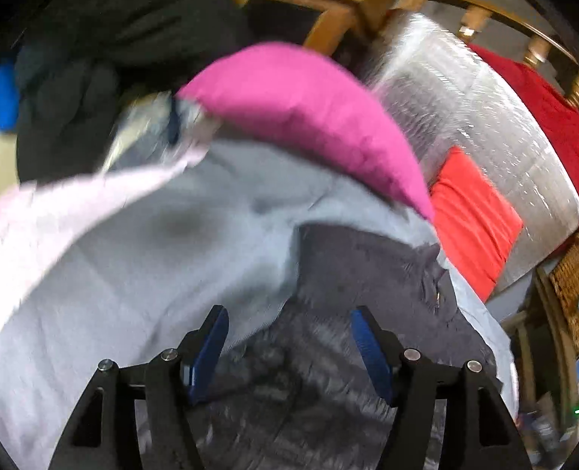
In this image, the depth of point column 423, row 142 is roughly 68 cm.
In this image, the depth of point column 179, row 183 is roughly 32 cm.
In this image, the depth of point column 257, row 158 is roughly 42 cm.
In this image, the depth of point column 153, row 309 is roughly 19 cm.
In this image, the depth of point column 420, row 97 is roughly 59 cm.
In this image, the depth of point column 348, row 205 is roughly 41 cm.
